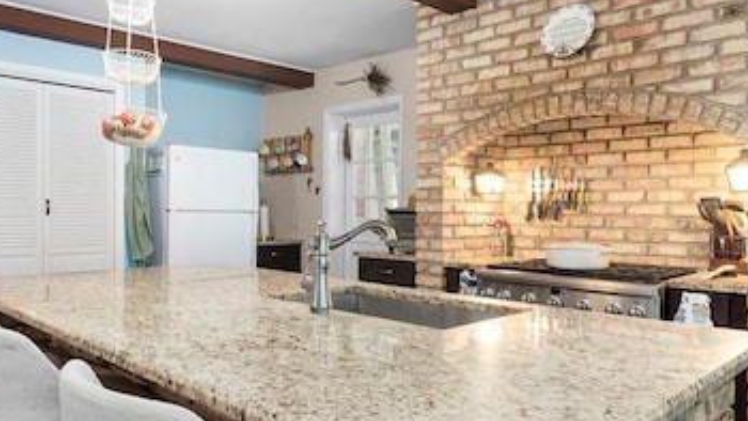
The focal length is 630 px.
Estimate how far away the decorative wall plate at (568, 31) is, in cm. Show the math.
Endpoints: (541, 31), (595, 31)
Physical size ≈ 26.6 cm
Apparent size = 595 - 541 = 54 px
Depth = focal length * physical size / apparent size = 630 * 26.6 / 54 = 310.3 cm
